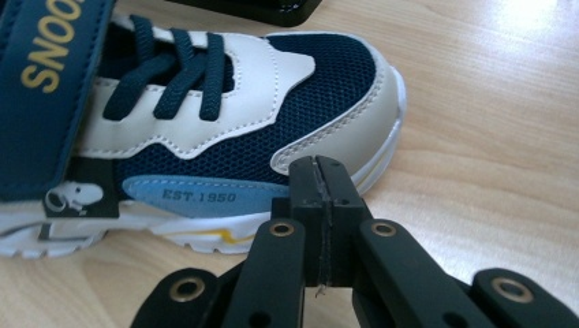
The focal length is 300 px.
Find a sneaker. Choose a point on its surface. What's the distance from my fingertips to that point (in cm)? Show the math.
Where the fingertips would meet: at (312, 180), depth ≈ 11.2 cm
Sneaker: at (161, 119), depth ≈ 10.9 cm
Forward = object depth − fingertip depth = 10.9 − 11.2 = -0.3 cm
Right of the fingertips ≈ -5.5 cm
Down from the fingertips ≈ -2.3 cm
Straight-line distance = √(forward² + right² + down²) = √((-0.3)² + (-5.5)² + (-2.3)²) = 6.0 cm
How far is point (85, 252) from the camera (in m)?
0.148
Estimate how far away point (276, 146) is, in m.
0.113
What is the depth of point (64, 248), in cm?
14.2
